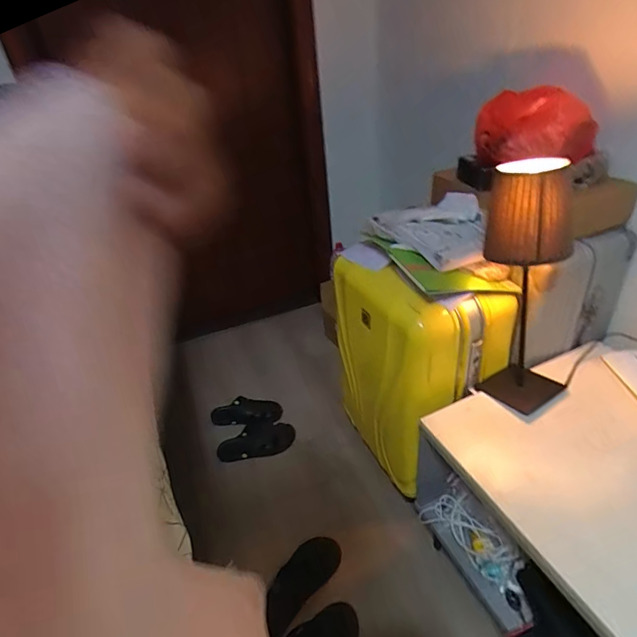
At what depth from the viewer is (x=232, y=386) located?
152.3 centimetres

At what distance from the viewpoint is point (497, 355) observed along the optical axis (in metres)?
0.944

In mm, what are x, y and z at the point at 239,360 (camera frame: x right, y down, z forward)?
(-305, 162, 1632)

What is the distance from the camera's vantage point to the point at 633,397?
822mm

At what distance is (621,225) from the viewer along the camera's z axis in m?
0.886

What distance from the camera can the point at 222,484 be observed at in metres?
1.304

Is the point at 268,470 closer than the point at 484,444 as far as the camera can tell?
No

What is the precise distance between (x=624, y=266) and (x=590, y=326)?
14.5cm

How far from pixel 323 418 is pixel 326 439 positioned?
7.3 centimetres

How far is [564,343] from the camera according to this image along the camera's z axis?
0.966 meters

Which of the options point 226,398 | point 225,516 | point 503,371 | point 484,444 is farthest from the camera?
point 226,398

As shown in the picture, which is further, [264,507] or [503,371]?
[264,507]

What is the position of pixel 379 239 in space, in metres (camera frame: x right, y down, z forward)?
(0.144, -0.188, 1.005)

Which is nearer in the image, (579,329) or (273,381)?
(579,329)

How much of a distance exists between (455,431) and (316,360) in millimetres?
778

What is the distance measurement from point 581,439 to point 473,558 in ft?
1.077

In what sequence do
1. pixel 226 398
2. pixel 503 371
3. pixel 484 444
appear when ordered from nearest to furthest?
pixel 484 444, pixel 503 371, pixel 226 398

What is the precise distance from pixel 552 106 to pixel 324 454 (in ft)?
3.521

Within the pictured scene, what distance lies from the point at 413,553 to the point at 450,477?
202mm

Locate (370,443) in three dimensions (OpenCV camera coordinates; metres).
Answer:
(0.162, 0.388, 1.319)

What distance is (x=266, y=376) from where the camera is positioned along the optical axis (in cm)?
155.2

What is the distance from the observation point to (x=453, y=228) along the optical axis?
0.964 m

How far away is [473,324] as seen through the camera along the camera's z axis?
84.3 cm
